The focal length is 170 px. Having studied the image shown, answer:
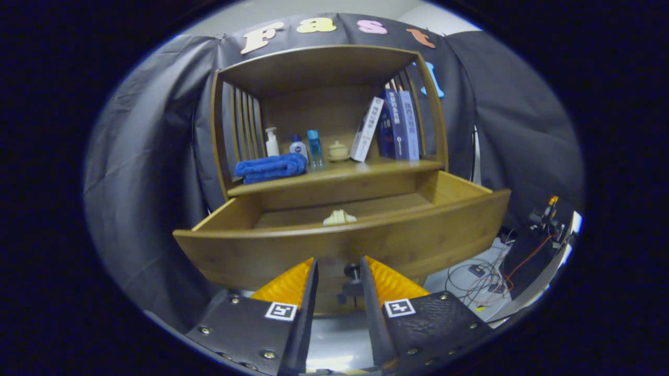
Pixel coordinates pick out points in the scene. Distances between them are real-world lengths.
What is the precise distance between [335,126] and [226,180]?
1.595 ft

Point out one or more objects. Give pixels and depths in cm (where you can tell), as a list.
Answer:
- countertop (365, 168)
- folded blue towel (270, 168): 38.6 cm
- cream lidded pot (337, 151): 57.4 cm
- white pump bottle (270, 141): 56.4 cm

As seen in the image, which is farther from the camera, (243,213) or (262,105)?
(262,105)

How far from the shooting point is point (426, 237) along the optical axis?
6.36 inches

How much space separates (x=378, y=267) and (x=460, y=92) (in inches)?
45.65

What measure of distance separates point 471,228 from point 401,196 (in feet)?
1.058

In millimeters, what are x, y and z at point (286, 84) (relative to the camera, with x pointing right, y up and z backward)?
(-196, 471, -481)

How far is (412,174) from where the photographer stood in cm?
47.4

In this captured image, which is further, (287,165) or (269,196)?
(269,196)

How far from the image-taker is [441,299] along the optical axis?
60 mm

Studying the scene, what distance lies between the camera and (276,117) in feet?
2.005

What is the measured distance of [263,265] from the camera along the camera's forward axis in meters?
0.160

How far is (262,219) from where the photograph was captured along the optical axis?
45.0cm

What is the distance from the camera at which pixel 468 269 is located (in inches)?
24.44

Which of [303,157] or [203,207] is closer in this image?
[303,157]

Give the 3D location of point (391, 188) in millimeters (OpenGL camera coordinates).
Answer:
(156, 24, -490)

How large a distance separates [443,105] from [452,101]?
0.314 feet

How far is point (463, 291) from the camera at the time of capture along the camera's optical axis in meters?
0.498
